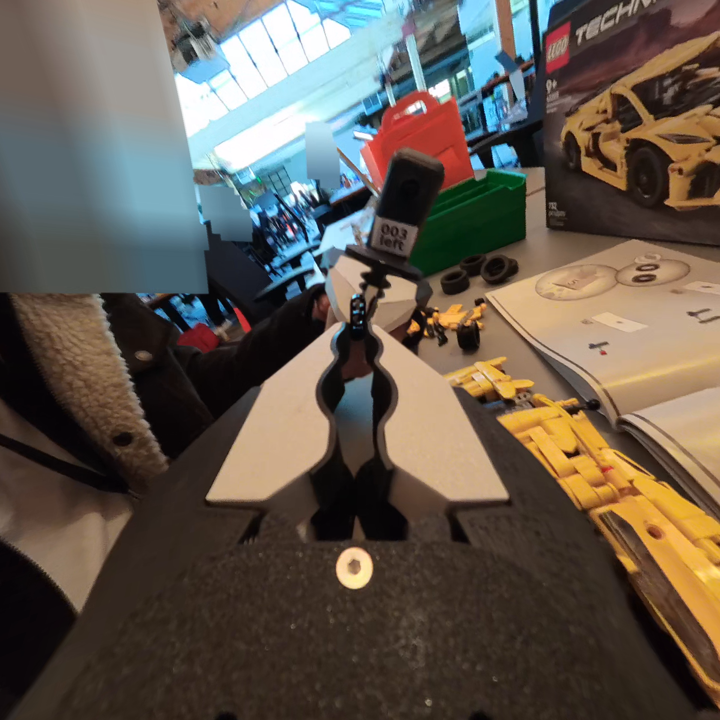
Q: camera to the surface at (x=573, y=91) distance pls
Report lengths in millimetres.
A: 394
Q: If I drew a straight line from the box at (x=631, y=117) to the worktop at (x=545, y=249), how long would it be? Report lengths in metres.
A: 0.169
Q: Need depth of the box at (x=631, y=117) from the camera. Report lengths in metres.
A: 0.344
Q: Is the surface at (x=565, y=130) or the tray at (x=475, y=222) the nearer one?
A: surface at (x=565, y=130)
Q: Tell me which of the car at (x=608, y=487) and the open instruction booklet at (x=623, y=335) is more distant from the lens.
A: open instruction booklet
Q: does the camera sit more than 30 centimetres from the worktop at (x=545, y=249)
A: Yes.
